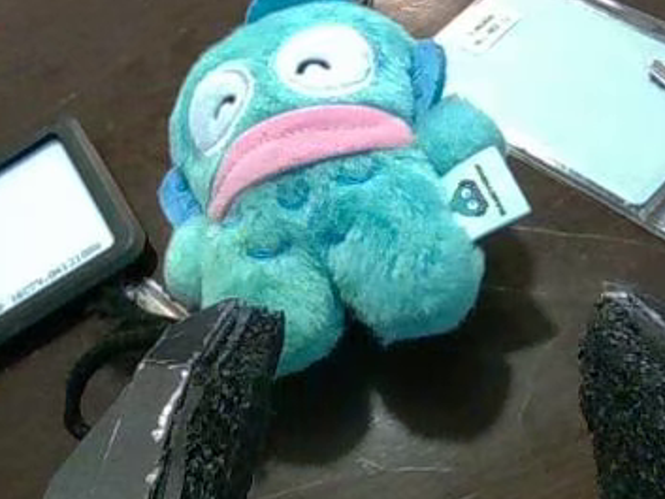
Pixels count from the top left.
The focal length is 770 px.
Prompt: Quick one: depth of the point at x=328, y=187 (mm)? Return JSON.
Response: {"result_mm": 164}

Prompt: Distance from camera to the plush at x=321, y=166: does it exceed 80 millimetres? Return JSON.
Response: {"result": true}

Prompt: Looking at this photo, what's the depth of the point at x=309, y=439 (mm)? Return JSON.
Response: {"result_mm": 184}

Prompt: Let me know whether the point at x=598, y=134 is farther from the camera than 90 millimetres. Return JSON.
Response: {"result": true}

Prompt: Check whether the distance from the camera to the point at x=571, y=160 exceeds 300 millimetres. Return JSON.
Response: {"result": false}

